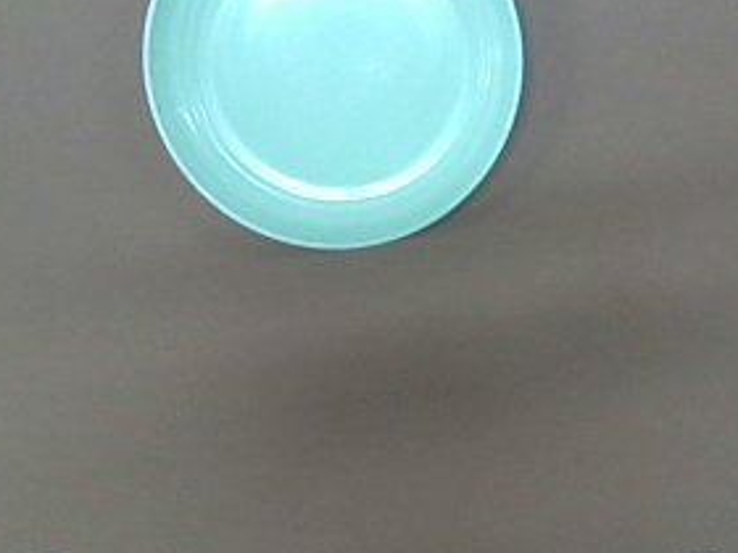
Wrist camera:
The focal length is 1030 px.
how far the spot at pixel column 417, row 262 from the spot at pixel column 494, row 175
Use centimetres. ~6.5 cm
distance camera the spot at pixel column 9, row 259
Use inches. Depth: 23.2 in.
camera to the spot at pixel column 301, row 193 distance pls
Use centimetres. That's 55.9 cm.
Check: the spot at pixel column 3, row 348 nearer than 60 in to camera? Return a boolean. true
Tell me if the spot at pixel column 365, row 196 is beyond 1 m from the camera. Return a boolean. false
